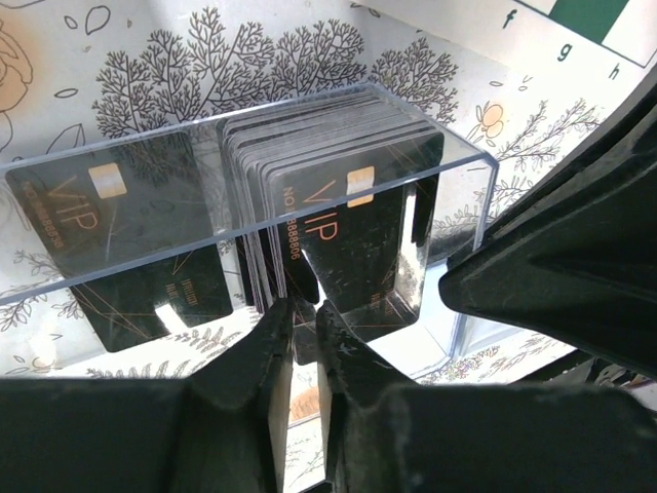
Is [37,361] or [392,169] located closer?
[392,169]

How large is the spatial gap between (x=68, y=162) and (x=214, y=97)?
4.8cm

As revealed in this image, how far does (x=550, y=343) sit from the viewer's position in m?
0.364

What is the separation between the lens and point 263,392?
0.071 m

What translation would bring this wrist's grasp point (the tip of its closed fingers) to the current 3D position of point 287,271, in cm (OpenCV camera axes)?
(-0.4, -1.2, -1.0)

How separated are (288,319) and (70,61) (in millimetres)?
92

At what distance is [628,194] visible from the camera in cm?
9.6

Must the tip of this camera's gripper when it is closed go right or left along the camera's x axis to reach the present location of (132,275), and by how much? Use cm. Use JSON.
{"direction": "left", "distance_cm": 6.3}

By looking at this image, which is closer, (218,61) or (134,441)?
(134,441)

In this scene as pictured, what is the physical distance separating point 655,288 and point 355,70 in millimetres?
108

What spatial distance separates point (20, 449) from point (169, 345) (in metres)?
0.175

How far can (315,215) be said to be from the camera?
0.423ft

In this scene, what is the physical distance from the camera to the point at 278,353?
0.095 m

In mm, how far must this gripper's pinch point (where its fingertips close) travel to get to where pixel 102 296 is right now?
76

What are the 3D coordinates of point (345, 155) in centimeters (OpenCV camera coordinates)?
(0.5, -2.5, 12.2)

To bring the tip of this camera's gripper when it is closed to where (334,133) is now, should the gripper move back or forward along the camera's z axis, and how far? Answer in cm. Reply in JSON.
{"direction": "back", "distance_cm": 1.8}

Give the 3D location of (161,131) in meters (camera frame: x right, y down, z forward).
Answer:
(-0.053, -0.036, 0.137)

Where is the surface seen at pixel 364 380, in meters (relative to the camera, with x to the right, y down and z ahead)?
(0.006, 0.024, 0.079)

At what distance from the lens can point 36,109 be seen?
0.120m

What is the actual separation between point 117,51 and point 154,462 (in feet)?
0.401

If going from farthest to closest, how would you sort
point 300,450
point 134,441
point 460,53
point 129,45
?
point 300,450 > point 460,53 > point 129,45 > point 134,441

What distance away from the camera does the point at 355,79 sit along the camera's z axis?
154 millimetres

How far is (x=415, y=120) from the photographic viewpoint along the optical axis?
0.439 feet

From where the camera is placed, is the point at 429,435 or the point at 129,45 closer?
the point at 429,435

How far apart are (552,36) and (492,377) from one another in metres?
0.267

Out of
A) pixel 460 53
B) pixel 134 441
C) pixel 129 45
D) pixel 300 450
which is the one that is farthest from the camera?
pixel 300 450

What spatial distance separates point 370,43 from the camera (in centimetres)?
14.9
